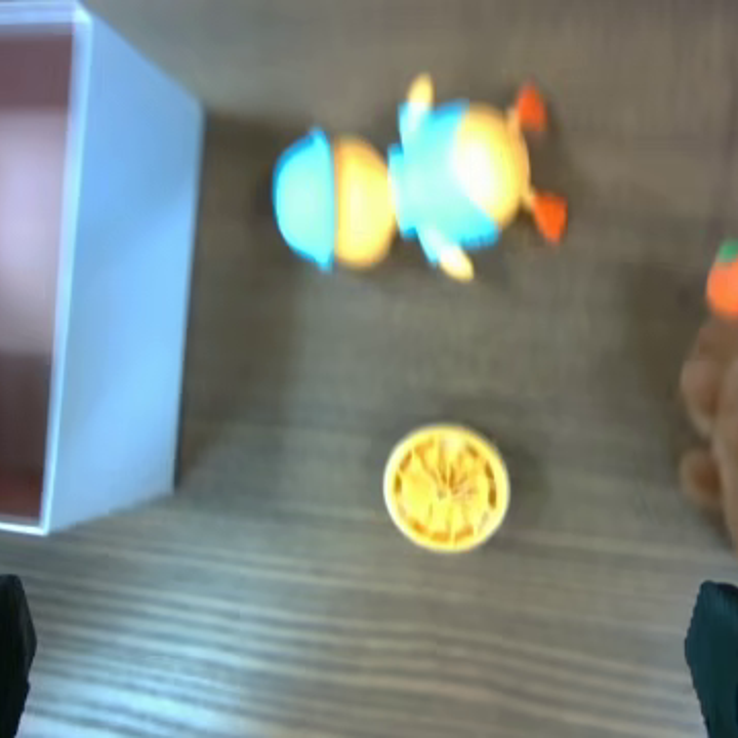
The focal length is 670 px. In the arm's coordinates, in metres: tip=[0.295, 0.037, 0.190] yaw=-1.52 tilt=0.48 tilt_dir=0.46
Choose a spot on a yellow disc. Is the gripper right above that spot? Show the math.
Yellow disc: at (445, 472)
Where the gripper would land: (456, 458)
Gap right in the image ≈ -0.004 m
Gap up in the image ≈ -0.006 m
Image right, in the arm's axes = (cos(yaw), sin(yaw)) = (cos(-1.52), sin(-1.52)) = (0.051, -0.999)
Image up, in the arm's axes = (-sin(yaw), cos(yaw)) = (0.999, 0.051)
Move = gap right × image right + gap up × image up = -0.004 × (0.051, -0.999) + (-0.006) × (0.999, 0.051) = (-0.006, 0.004) m
Goal = tip + move = (0.295, 0.037) + (-0.006, 0.004) = (0.289, 0.041) m
Length of the move = √((-0.006)² + 0.004²) = 0.007 m
Lined up (within 0.02 m)? 0.007 < 0.02, so yes
